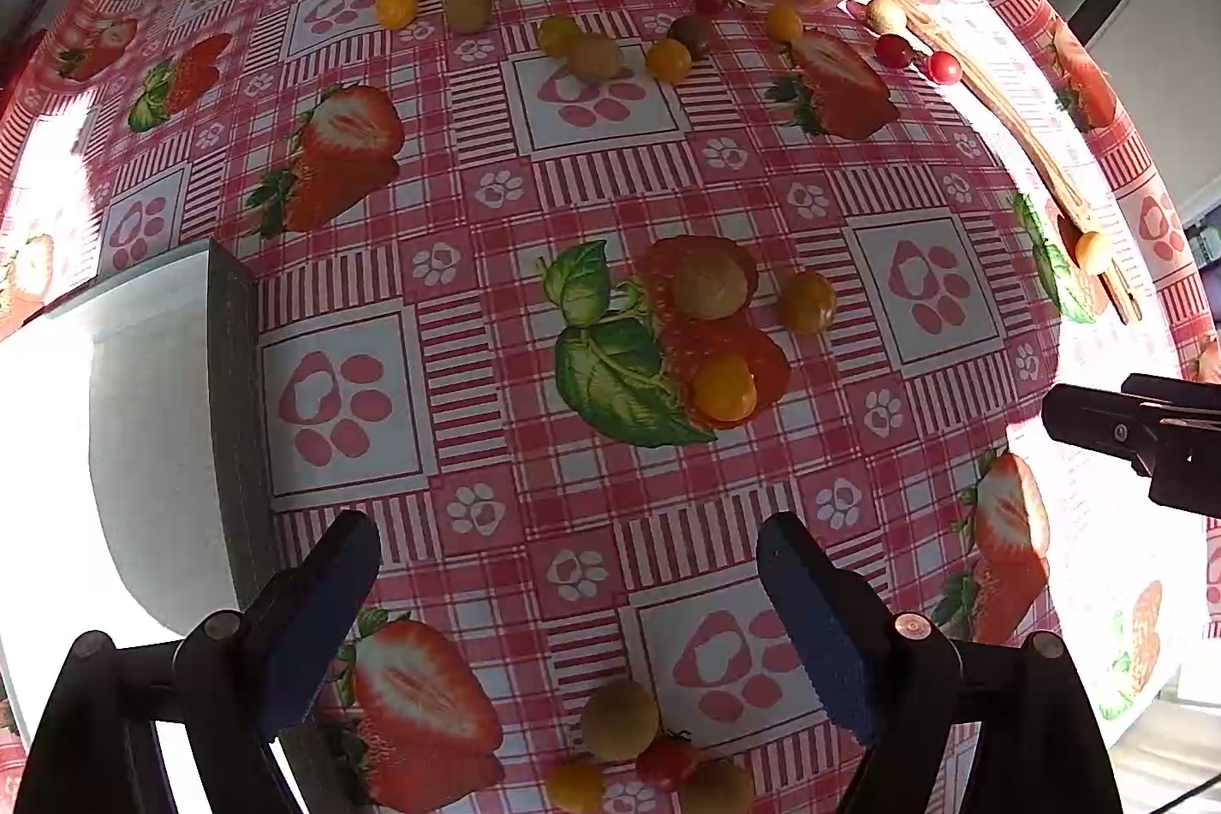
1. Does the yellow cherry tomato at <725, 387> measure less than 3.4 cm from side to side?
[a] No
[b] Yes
[b]
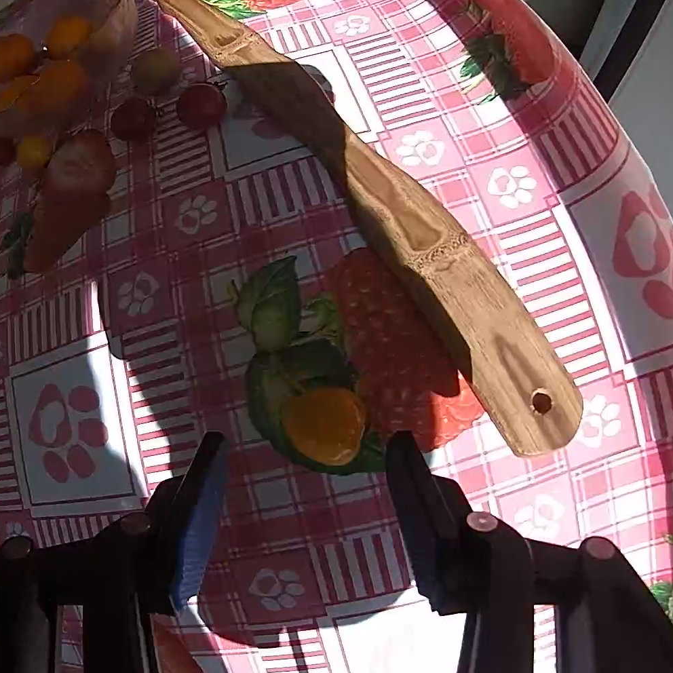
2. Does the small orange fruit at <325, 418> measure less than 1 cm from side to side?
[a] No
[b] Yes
[a]
